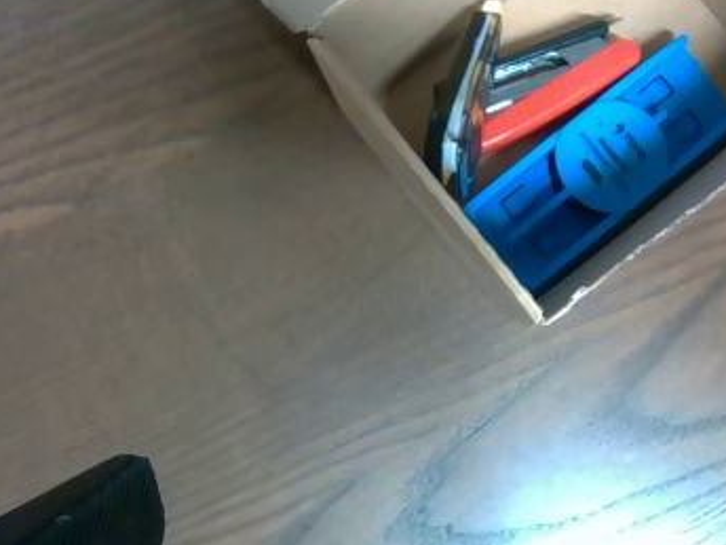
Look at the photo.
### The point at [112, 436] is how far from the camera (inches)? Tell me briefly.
Roughly 14.0 in from the viewpoint.

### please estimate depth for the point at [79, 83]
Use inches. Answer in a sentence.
The point at [79, 83] sits about 14.5 in away.

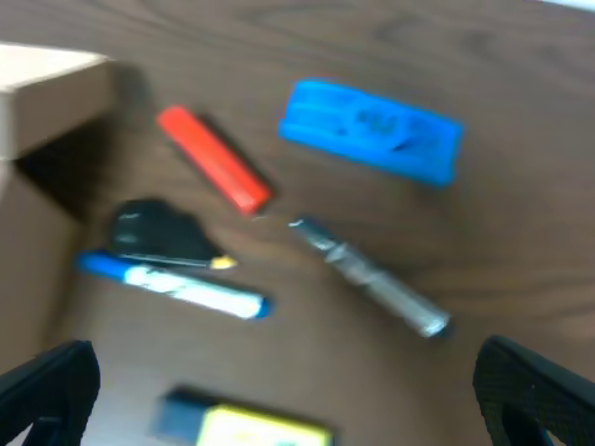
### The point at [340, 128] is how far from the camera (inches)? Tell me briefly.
Roughly 12.8 in from the viewpoint.

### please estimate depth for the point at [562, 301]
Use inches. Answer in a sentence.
The point at [562, 301] sits about 12.4 in away.

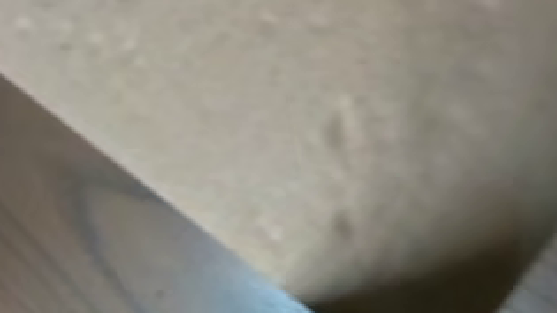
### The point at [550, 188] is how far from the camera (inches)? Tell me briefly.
Roughly 2.8 in from the viewpoint.

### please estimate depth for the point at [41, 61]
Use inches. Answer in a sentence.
The point at [41, 61] sits about 4.1 in away.

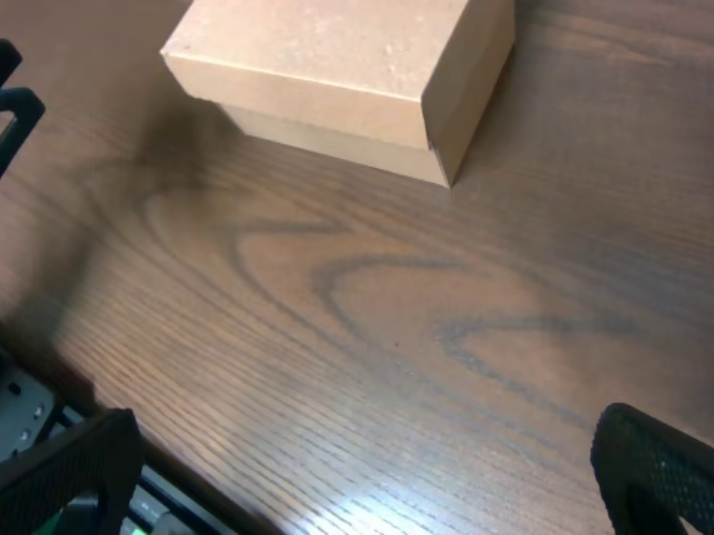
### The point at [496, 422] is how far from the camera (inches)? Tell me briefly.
Roughly 11.1 in from the viewpoint.

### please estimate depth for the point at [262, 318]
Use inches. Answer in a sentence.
The point at [262, 318] sits about 14.0 in away.

